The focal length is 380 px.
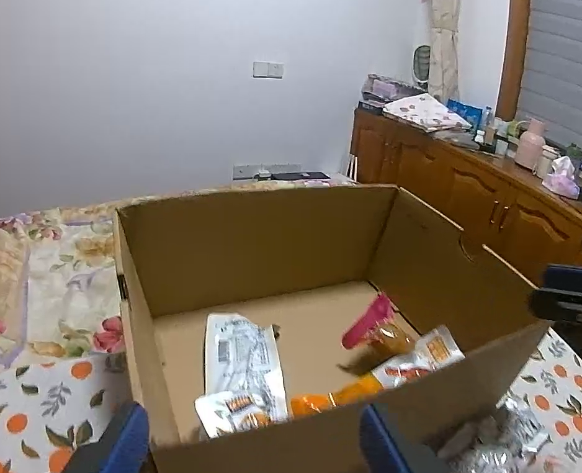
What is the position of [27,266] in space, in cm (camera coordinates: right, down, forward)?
(-66.9, 4.9, 80.9)

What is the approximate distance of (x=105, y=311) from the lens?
763mm

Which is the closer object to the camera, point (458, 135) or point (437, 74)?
point (458, 135)

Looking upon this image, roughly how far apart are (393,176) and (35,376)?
2.02m

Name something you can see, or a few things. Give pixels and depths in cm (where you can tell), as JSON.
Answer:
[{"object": "long white pack", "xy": [244, 356], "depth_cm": 31.0}, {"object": "orange pack", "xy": [321, 401]}, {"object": "pink-topped pack", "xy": [374, 322], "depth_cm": 33.9}, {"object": "wooden sideboard", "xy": [476, 189], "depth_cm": 153.8}, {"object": "open cardboard box", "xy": [309, 455], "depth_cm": 17.1}]

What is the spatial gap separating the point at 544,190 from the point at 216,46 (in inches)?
64.53

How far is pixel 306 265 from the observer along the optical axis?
16.44 inches

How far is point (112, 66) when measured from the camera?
5.226 feet

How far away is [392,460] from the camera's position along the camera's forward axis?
77mm

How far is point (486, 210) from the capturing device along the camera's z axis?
59.20 inches

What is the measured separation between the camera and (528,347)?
24.2 cm

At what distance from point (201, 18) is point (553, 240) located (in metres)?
1.84

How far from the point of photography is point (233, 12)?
1721 millimetres

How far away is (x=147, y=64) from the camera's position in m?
1.67

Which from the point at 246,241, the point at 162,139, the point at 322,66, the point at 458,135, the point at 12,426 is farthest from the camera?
the point at 322,66

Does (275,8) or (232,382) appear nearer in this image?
(232,382)

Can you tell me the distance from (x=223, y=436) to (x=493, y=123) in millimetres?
2070

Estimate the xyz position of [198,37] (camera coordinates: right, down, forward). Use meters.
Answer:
(-0.432, -1.033, 1.720)
